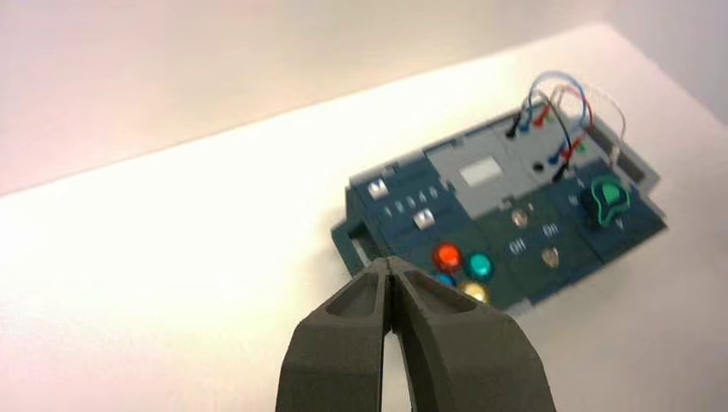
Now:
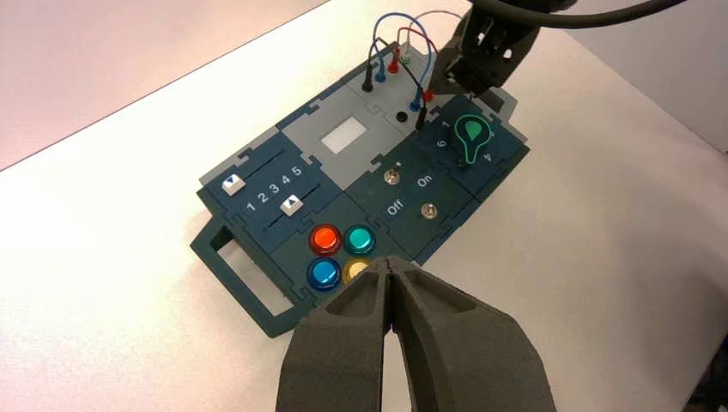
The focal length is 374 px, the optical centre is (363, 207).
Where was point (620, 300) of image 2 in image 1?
out of view
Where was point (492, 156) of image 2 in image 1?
[624, 224]
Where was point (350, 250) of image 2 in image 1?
[469, 272]
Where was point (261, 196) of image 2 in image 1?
[397, 204]
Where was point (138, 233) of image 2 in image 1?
[281, 213]
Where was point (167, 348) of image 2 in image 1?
[282, 315]
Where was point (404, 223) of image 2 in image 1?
[524, 262]
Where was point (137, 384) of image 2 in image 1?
[251, 337]
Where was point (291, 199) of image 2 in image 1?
[424, 214]
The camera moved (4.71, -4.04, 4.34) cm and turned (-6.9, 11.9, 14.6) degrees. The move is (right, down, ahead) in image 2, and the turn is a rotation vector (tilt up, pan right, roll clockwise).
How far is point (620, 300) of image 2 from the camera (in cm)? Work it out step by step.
In image 1: out of view, so can't triangulate
Depth ~ 46.2 cm
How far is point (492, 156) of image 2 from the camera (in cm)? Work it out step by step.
In image 1: (624, 224)
Lens distortion: small
Without the rotation = (624, 224) rotated by (6.9, -11.9, -14.6) degrees = (516, 129)
Shift in y = 129 - 156 = -27 px
Pixels from centre = 129 - 207 = -78 px
Depth = (focal length * move down - pixels from centre * move ahead) / shift = (374 * (-4.04) - (-78) * 4.34) / (-27) = (-1510.96 - (-338.52)) / (-27) = -1172.44 / (-27) = 43.4 cm
